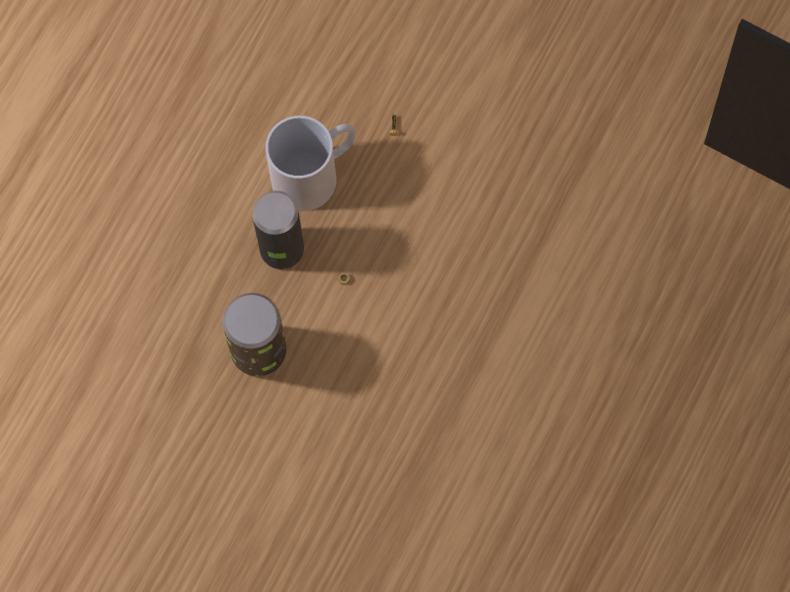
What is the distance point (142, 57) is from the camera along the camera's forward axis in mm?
2969

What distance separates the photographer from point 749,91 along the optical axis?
2623mm

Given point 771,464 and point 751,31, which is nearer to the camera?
point 751,31

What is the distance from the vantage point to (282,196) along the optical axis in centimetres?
276.7

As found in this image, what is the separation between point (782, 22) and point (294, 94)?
604 millimetres

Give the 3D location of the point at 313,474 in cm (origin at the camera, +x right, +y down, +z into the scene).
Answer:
(-9.4, 20.6, 280.4)

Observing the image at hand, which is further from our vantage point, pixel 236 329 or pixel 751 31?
pixel 236 329

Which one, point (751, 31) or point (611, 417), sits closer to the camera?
point (751, 31)

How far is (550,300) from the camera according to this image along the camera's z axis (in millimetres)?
2864

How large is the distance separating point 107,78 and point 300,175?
0.271 meters

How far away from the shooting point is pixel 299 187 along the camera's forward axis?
111.37 inches

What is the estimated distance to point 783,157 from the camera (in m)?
2.727

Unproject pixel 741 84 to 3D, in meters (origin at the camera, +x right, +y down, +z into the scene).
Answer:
(0.374, -0.229, 2.618)

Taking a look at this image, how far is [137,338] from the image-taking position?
9.376 ft

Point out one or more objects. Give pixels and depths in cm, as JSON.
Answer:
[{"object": "can", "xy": [254, 333], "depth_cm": 273.0}]

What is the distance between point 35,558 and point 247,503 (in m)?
0.251

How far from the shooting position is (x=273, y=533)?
278.3 centimetres

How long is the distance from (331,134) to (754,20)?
0.555 m
